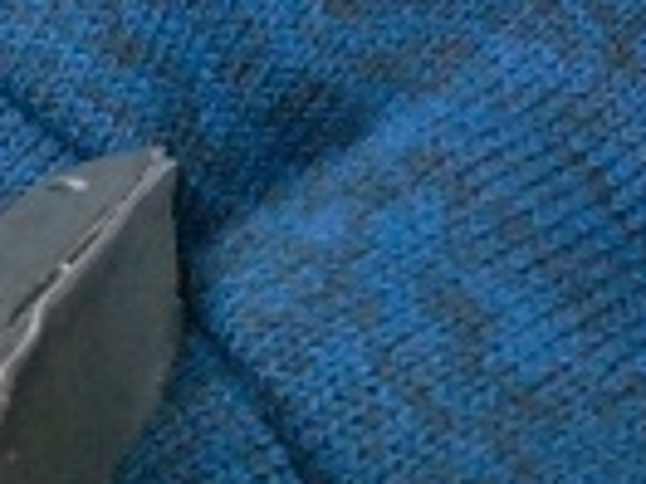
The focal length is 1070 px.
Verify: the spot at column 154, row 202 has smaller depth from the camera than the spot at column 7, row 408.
No.
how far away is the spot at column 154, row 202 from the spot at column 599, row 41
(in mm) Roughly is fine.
Just about 44 mm.
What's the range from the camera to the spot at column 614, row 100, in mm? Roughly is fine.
Its depth is about 95 mm.
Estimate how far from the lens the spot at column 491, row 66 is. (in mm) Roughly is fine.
Close to 102 mm.
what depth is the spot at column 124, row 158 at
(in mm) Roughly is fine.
Its depth is about 97 mm.
